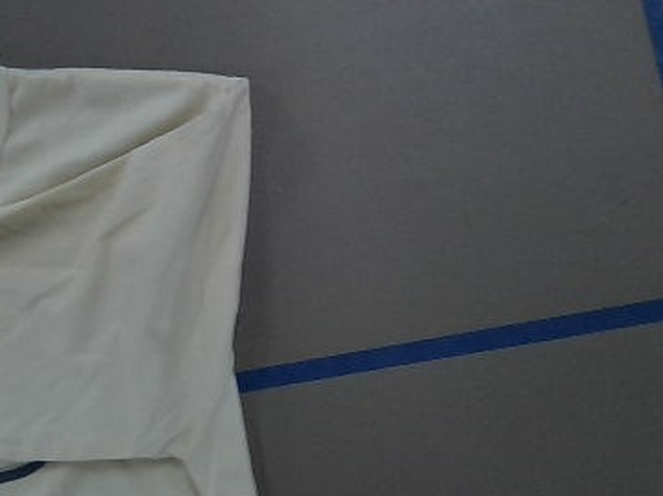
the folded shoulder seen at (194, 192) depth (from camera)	0.41 m.
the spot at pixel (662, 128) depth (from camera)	0.42 m.
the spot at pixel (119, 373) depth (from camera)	0.40 m.
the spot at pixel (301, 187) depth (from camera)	0.41 m.
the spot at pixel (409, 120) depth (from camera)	0.42 m.
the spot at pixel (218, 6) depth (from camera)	0.43 m.
